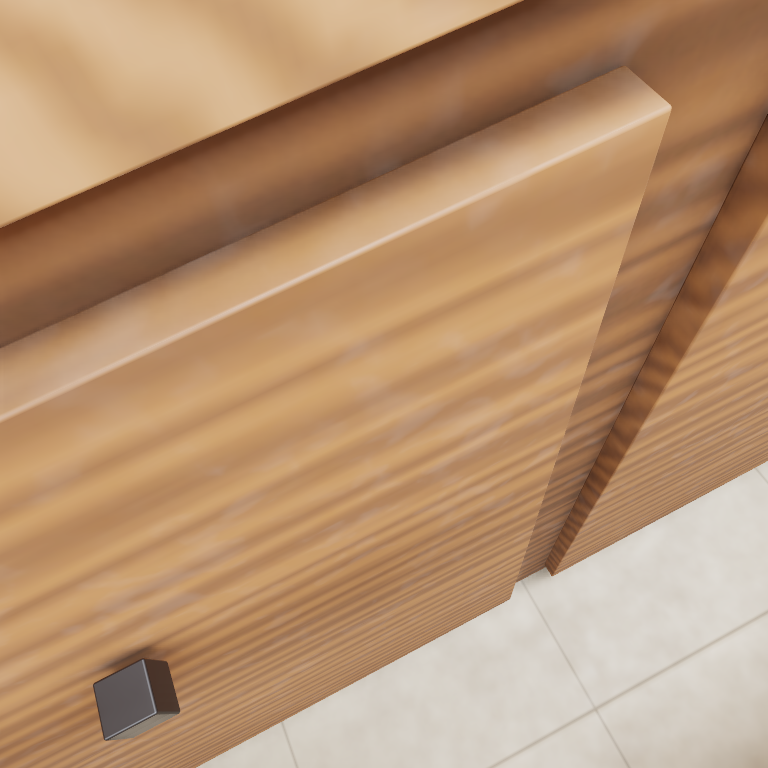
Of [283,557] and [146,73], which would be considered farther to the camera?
[283,557]

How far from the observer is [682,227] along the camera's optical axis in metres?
0.367

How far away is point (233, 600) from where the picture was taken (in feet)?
1.515

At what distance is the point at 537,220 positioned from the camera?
24.2 centimetres

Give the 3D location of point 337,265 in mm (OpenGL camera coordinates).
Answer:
(-16, 41, -212)

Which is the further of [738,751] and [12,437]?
[738,751]

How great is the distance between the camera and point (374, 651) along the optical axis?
3.349 ft

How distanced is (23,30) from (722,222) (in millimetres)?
376

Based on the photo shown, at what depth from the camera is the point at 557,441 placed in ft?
1.652

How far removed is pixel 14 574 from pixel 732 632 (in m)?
1.393

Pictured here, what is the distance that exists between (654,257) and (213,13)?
0.330 metres

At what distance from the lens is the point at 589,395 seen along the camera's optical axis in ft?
1.779

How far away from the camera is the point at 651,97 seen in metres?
0.226

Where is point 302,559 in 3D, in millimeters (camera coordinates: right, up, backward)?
(-61, -131, -456)

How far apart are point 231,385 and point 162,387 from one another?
2.7 centimetres

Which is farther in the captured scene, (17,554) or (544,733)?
(544,733)

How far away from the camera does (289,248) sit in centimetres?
21.6

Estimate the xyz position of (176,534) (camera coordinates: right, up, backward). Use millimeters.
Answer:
(-111, -80, -326)

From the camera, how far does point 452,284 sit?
0.252 metres

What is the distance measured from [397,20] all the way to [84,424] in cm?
16.8

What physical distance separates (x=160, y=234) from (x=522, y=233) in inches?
5.38

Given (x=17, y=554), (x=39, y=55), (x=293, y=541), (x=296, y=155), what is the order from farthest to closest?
(x=293, y=541) → (x=17, y=554) → (x=296, y=155) → (x=39, y=55)

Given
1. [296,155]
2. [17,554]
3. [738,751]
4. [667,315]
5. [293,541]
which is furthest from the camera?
[738,751]
